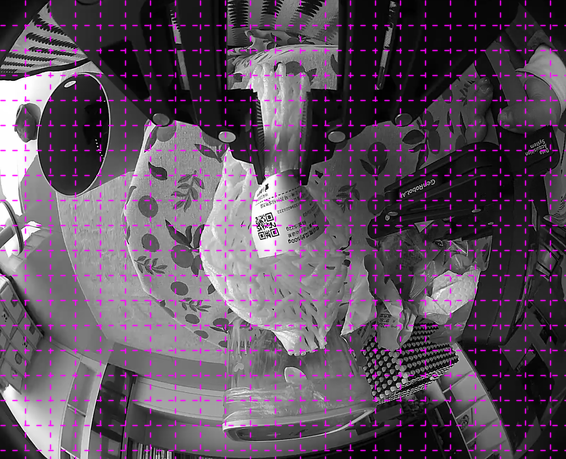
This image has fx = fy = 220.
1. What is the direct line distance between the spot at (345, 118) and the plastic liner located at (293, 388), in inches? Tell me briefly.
About 7.4in, straight-line.
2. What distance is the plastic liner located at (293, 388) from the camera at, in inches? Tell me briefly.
Around 5.8in.
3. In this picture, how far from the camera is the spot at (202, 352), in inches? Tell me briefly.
Roughly 36.2in.
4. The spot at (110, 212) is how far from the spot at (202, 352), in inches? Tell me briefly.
approx 31.1in
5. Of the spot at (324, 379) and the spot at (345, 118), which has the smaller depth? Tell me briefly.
The spot at (345, 118) is closest.
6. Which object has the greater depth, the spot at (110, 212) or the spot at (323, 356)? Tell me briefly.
The spot at (110, 212) is further.
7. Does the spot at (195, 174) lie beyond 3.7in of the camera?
Yes
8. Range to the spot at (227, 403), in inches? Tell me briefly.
About 5.6in.
